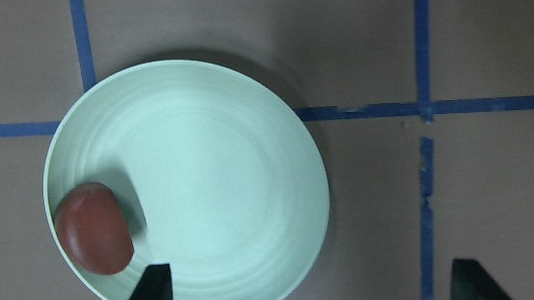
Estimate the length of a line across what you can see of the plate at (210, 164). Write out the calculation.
Actual size: about 20.1 cm
Edges: (48, 150), (324, 236)
Apparent size = sqrt((324 - 48)^2 + (236 - 150)^2) = 289 px
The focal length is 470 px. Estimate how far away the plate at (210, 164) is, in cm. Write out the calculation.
Distance from the camera = focal length * actual size / apparent size = 470 * 20.1 / 289 = 32.7 cm
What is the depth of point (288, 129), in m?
0.327
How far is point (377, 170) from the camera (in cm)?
35.1
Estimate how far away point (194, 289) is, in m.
0.362
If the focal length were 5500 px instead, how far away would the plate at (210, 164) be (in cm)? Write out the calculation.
Distance from the camera = focal length * actual size / apparent size = 5500 * 20.1 / 289 = 382.5 cm
